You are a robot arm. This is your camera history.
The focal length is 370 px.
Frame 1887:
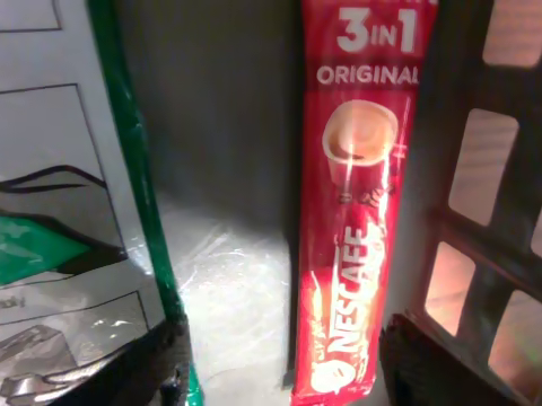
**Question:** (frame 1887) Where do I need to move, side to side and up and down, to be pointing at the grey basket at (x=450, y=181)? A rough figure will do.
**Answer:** 5 cm right and 3 cm up

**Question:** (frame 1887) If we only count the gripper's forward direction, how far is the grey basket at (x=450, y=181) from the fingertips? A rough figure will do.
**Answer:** 2 cm

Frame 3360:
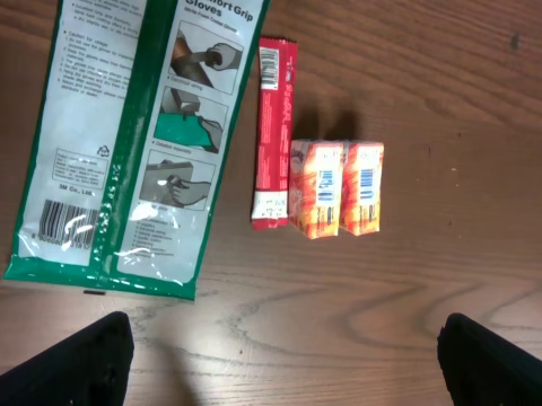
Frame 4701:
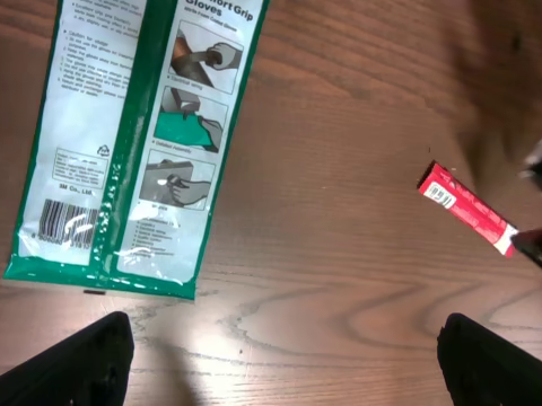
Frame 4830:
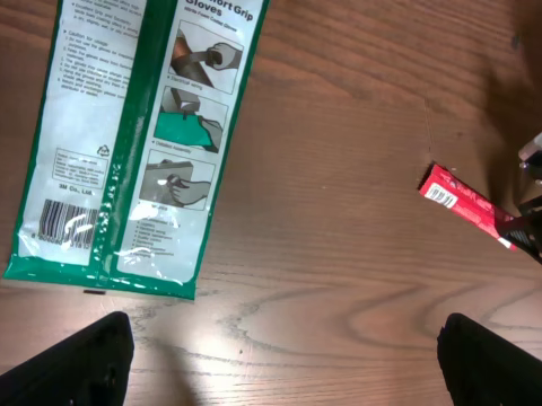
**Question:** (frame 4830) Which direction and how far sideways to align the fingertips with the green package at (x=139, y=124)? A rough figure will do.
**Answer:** 10 cm left

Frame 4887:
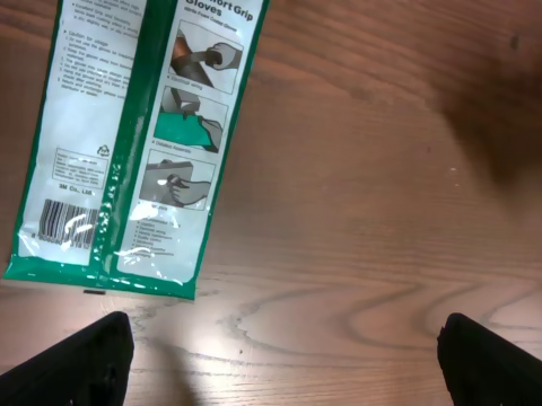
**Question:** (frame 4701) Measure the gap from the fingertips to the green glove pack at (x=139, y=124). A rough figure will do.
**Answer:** 22 cm

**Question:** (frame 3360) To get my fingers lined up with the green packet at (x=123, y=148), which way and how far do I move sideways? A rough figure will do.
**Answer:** 12 cm left

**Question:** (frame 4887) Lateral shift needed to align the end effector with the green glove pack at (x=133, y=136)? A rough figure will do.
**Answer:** 11 cm left

